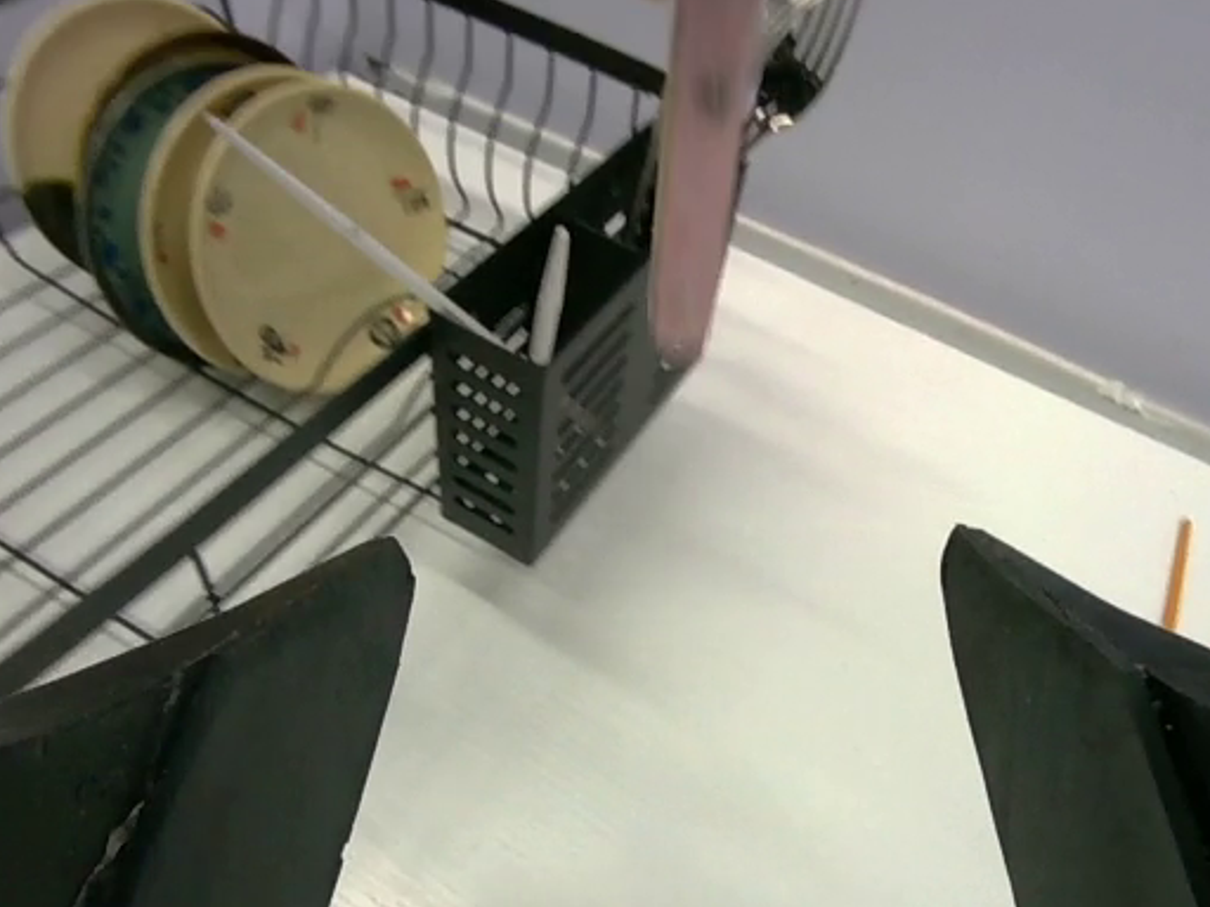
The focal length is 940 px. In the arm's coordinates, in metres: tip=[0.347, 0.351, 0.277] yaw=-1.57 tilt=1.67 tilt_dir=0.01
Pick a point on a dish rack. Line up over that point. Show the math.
Dish rack: at (121, 478)
Where the gripper would land: below the image
Error right in the image ≈ -0.246 m
Error up in the image ≈ 0.206 m
Image right, in the arm's axes = (cos(yaw), sin(yaw)) = (cos(-1.57), sin(-1.57)) = (0.001, -1.000)
Image up, in the arm's axes = (-sin(yaw), cos(yaw)) = (1.000, 0.001)
Move = error right * image right + error up * image up = -0.246 * (0.001, -1.000) + 0.206 * (1.000, 0.001) = (0.206, 0.246) m
Goal = tip + move = (0.347, 0.351) + (0.206, 0.246) = (0.553, 0.597) m
Distance to move = sqrt(0.206^2 + 0.246^2) = 0.321 m
Already lined up (within 0.02 m)? 0.321 >= 0.02, so no
